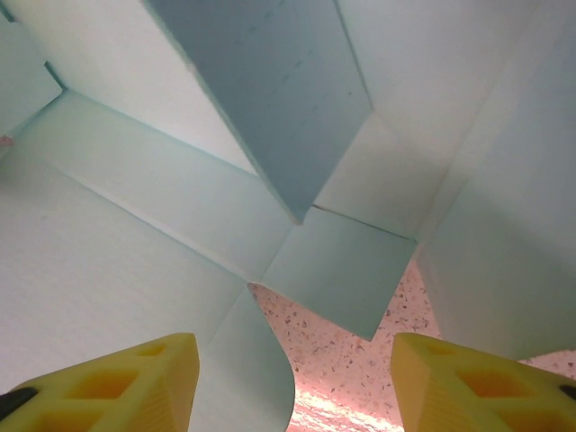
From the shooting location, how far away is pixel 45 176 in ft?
0.521

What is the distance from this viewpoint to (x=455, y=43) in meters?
0.062

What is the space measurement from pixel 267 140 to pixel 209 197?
0.091m

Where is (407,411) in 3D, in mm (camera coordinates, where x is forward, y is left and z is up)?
(83, -28, -46)

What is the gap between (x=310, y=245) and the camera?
12.9cm

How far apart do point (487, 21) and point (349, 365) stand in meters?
0.172

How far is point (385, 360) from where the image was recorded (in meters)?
0.184

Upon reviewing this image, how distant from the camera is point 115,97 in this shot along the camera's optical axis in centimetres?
15.7

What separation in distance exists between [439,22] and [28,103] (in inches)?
7.22

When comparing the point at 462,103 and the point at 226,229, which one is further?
the point at 226,229

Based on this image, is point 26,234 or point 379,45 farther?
point 26,234

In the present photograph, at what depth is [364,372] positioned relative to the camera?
18.7 centimetres

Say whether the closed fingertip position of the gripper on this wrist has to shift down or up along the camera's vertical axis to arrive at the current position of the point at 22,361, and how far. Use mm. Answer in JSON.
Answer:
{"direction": "down", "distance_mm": 18}

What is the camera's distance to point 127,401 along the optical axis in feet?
0.197

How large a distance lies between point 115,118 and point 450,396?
0.561 feet

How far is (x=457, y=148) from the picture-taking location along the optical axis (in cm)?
8.0

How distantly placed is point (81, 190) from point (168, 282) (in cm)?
6.2

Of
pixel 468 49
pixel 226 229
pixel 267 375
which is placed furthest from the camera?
pixel 226 229

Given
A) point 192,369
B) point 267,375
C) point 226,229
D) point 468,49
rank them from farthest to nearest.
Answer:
point 226,229
point 267,375
point 192,369
point 468,49

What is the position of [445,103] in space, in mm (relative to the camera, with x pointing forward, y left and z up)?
(73, -33, 24)

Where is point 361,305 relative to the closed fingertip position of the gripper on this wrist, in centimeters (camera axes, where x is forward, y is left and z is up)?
(2.5, -2.3, 0.6)

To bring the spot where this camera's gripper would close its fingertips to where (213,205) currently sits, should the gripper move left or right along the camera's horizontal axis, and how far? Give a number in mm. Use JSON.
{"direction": "left", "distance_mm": 32}

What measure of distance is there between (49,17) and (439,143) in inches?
5.87

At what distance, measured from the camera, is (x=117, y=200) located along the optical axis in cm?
15.0

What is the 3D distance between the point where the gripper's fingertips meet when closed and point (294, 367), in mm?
115

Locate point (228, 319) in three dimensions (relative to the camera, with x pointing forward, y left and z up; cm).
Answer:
(12.4, 2.2, -3.5)

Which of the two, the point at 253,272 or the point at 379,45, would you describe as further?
the point at 253,272
